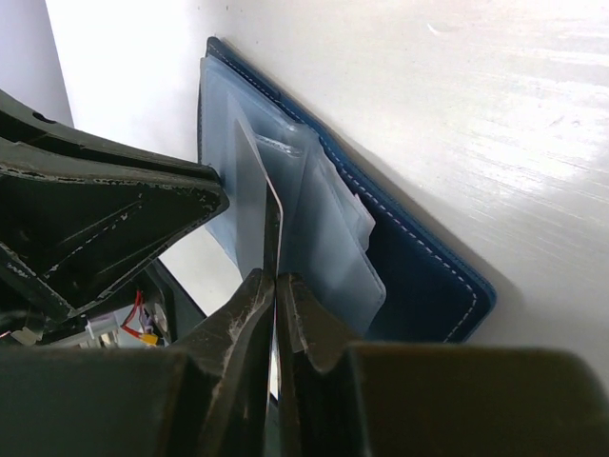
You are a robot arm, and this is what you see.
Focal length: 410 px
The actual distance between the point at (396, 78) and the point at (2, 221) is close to 142mm.
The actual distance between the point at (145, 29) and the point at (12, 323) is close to 191mm.
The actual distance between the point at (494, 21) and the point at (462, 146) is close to 28mm.
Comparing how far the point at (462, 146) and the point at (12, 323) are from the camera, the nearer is the point at (462, 146).
